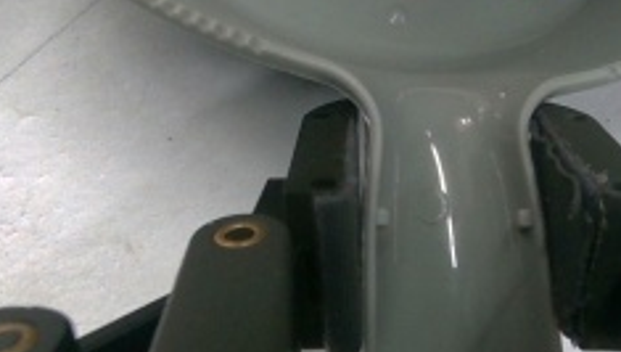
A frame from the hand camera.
Estimate how far the spot at column 178, row 1 lies from the spot at column 223, row 279 in the physical scene. (in inches) No need to be exact. Say it as you would aloud.
Answer:
Two inches
Estimate how far the spot at column 241, row 271 lies from the spot at column 19, row 263 in the physical scene. (in inches) No need to be exact. Say it as you would aloud.
Answer:
Three inches
Where along the depth axis is the spot at column 186, row 300, counting from the camera, in inches? No need to be exact. Say it as you would aloud.
Answer:
Three inches
Guess how far the spot at column 241, row 271 is from the lens. (in inches) No need to be exact. Say it as you would aloud.
Answer:
Three inches
